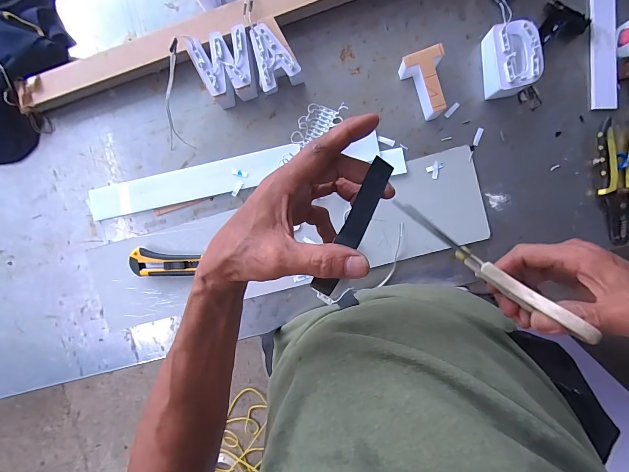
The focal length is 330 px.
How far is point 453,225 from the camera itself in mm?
480

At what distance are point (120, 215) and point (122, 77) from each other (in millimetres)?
209

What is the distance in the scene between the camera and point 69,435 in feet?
4.53

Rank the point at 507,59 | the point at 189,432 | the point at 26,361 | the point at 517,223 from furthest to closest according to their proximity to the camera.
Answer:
the point at 26,361
the point at 517,223
the point at 507,59
the point at 189,432

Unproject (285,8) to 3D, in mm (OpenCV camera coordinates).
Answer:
(-41, -315, 457)

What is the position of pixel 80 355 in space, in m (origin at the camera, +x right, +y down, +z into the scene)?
(-0.383, 0.195, 0.541)

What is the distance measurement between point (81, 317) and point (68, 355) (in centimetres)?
6.5

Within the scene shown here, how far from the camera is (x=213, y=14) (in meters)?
0.45

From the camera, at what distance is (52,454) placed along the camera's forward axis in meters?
1.37

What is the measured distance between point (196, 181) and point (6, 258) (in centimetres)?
34.6

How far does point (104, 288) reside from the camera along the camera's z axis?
52.6 centimetres

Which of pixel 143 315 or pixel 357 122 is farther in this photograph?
pixel 143 315

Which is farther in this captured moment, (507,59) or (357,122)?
(507,59)

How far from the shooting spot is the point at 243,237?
24.1 cm

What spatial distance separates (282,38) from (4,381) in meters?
0.72

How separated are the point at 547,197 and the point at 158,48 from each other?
1.954 feet

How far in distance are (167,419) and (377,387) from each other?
176 mm

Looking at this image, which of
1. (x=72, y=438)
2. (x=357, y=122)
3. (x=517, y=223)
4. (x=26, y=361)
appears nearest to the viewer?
(x=357, y=122)

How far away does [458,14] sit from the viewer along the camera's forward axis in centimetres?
47.2

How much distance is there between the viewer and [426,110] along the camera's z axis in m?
0.48

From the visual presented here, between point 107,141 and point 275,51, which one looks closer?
point 275,51

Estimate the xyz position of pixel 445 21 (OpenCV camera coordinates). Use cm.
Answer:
(18.7, -30.6, 47.1)

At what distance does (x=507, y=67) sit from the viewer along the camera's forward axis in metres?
0.42
